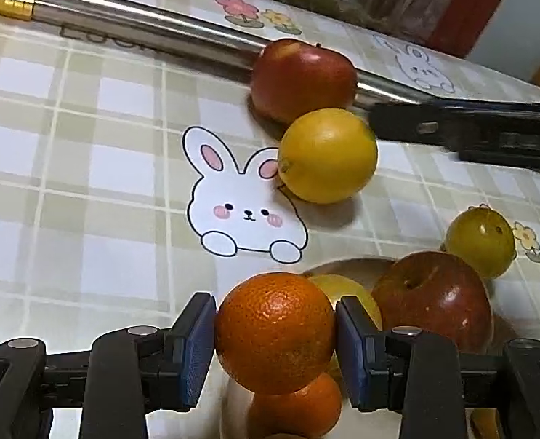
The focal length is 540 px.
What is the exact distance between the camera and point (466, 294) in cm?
23.6

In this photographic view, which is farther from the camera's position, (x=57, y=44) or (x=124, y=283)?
(x=57, y=44)

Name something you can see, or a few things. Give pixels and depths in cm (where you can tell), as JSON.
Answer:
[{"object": "lemon", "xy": [328, 156], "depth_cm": 29.8}, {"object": "dark red apple", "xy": [433, 300], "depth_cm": 23.3}, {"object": "small green-yellow fruit", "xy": [480, 242], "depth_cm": 32.1}, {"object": "long steel pole", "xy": [108, 14], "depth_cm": 33.5}, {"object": "pale bowl", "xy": [344, 267]}]

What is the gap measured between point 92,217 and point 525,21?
3.962ft

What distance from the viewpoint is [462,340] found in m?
0.23

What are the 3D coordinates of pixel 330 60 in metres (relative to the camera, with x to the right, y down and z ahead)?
(0.038, -0.101, 0.334)

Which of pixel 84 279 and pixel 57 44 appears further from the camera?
pixel 57 44

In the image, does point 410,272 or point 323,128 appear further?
point 323,128

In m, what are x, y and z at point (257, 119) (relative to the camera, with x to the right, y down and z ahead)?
(-0.008, -0.067, 0.363)

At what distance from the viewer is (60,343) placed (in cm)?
21.1

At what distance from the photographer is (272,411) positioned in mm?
200

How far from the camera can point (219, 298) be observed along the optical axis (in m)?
0.26

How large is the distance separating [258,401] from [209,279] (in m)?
0.08

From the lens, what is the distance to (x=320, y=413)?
0.661 feet

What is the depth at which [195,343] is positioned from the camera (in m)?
0.12

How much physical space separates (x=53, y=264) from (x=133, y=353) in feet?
0.49

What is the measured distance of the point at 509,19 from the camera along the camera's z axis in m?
1.12

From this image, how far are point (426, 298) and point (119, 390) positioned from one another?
17.6 centimetres
